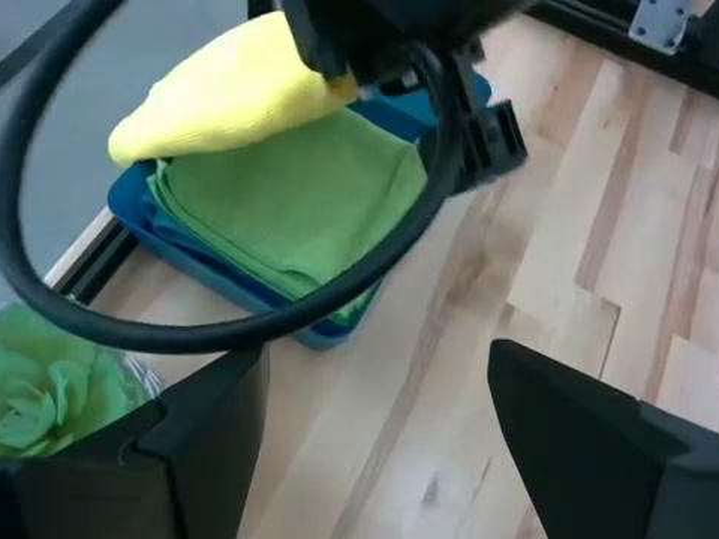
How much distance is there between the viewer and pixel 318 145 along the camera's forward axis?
364 millimetres

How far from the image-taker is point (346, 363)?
35.1cm

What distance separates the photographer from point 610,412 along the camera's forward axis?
7.1 centimetres

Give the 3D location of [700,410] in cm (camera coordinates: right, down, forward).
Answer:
(25.6, 10.7, 37.3)

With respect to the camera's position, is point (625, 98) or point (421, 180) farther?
point (625, 98)

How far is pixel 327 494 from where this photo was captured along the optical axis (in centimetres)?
31.5

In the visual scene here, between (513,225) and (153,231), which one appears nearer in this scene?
(153,231)

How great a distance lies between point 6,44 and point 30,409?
1.725 meters

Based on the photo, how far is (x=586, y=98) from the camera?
0.487 meters

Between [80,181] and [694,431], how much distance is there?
4.839 ft

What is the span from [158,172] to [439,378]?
0.241m

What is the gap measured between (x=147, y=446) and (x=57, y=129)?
1571 millimetres

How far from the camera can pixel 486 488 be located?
330 millimetres

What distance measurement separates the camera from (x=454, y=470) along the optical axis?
332mm

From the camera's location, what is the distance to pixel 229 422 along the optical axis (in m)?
0.077

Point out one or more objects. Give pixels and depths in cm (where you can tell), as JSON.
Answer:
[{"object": "yellow towel", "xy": [228, 98]}, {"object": "green towel", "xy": [288, 202], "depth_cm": 34.6}, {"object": "tray", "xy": [205, 270], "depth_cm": 32.7}]

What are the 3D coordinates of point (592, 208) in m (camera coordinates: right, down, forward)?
(0.204, -0.053, 0.434)

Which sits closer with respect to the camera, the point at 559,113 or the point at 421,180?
the point at 421,180
